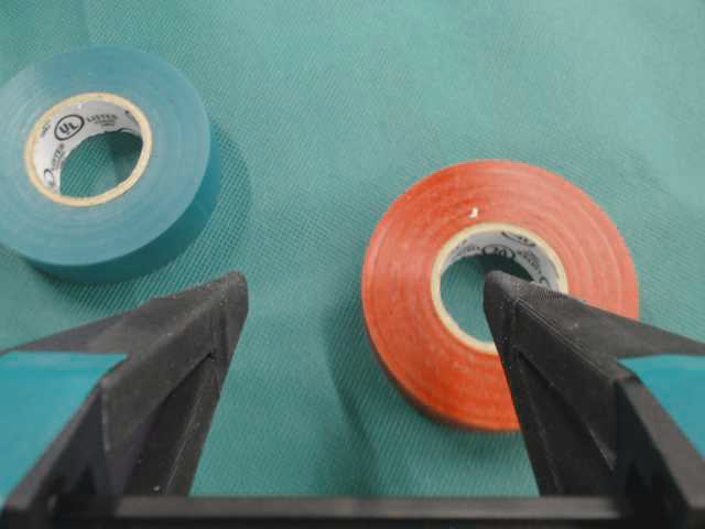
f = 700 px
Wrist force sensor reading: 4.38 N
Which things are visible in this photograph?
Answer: Two tape rolls, gripper fingers, green surface
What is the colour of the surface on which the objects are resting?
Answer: The surface is a bluish green.
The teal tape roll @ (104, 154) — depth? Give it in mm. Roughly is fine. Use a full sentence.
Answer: Along the camera's viewing axis, the teal tape roll @ (104, 154) is 222mm out.
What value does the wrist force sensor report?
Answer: 4.38 N
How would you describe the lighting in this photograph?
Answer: The lighting is fairly soft and sufficient to show the scene clearly.
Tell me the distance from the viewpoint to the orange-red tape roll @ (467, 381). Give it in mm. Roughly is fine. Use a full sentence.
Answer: Seen from the camera, the orange-red tape roll @ (467, 381) lies at a depth of 178mm.
